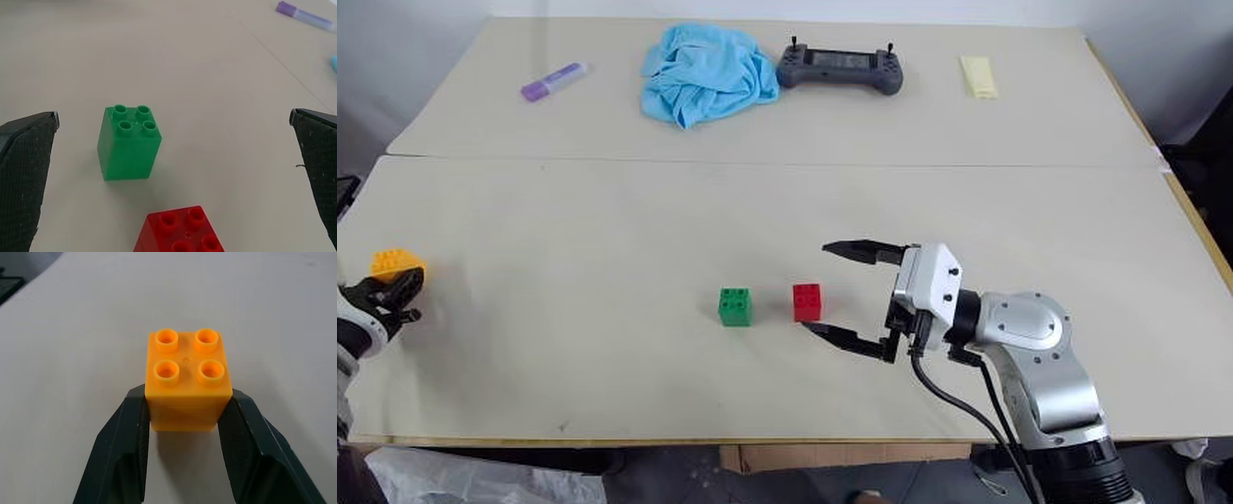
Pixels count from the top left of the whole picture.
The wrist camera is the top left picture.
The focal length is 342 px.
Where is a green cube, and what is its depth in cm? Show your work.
Position in the image: (128, 142)
Opposite edges: (129, 107), (129, 179)
Size in the image = 179 − 107 = 72 px
Real size ≈ 4.8 cm
Depth = focal length × real size ÷ size in the image = 342 × 4.8 ÷ 72 = 22.8 cm
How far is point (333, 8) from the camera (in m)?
0.827
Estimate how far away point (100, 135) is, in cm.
23.4
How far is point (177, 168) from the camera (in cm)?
25.0
